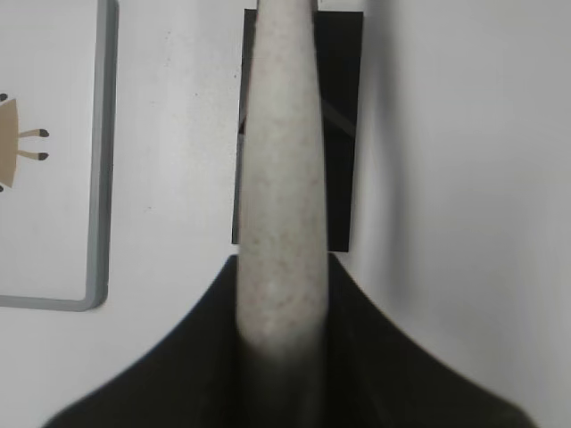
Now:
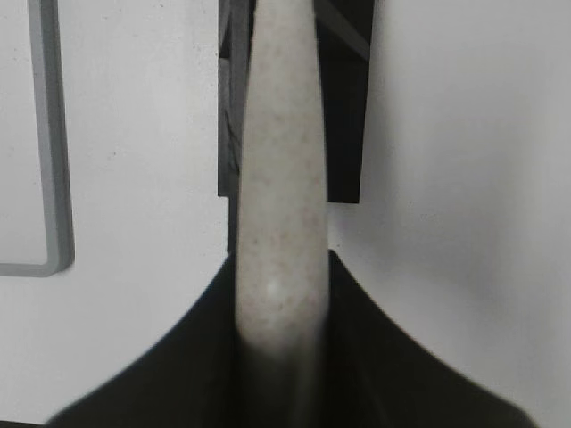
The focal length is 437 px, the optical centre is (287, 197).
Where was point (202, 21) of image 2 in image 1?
[226, 106]
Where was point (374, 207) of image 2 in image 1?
[362, 255]
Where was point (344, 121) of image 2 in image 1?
[337, 184]
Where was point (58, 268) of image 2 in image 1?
[93, 305]
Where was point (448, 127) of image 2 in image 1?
[421, 190]
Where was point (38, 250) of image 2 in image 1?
[78, 287]
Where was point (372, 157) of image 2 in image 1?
[360, 213]
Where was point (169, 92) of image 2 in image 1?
[197, 159]
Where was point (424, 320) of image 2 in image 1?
hidden
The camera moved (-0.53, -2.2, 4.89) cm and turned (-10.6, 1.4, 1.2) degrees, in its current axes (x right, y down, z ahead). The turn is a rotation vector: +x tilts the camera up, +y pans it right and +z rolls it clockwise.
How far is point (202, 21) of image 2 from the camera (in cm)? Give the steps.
Match in image 1: (226, 106)
Lens distortion: small
With the camera's turn undone = (226, 106) rotated by (10.6, -1.4, -1.2) degrees = (208, 18)
Parallax in x = 208 - 202 = 6 px, too small to triangulate
Depth: about 22.9 cm
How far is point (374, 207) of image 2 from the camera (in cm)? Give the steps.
Match in image 1: (362, 255)
Lens distortion: small
With the camera's turn undone = (362, 255) rotated by (10.6, -1.4, -1.2) degrees = (351, 172)
Parallax in y = 172 - 207 = -35 px
Pixels from centre = 172 - 197 = -25 px
Depth = (focal length * move down - pixels from centre * move ahead) / parallax = (437 * (-2.2) - (-25) * 4.89) / (-35) = (-961.4 - (-122.25)) / (-35) = -839.15 / (-35) = 24.0 cm
